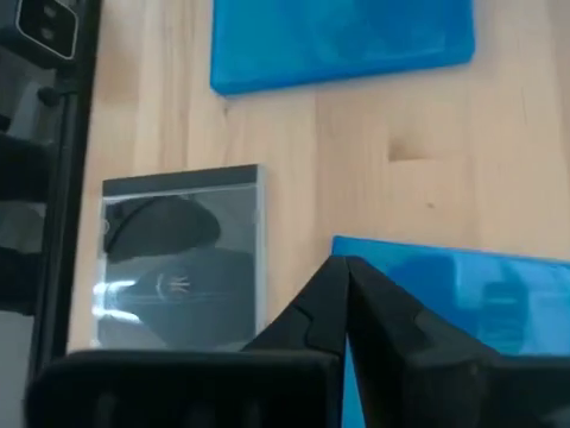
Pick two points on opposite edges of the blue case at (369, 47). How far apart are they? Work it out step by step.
Physical span ≈ 17.1 cm
Edges: (213, 47), (474, 47)
Span in the image = 474 − 213 = 261 px
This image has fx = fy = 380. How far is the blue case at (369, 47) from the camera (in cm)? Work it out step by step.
Distance from the camera = focal length × physical span ÷ span in the image = 380 × 17.1 ÷ 261 = 24.9 cm
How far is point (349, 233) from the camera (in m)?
0.233
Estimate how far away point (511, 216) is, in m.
0.209
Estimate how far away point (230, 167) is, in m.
0.259
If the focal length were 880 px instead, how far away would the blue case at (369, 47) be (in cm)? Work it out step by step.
Distance from the camera = focal length × physical span ÷ span in the image = 880 × 17.1 ÷ 261 = 57.7 cm
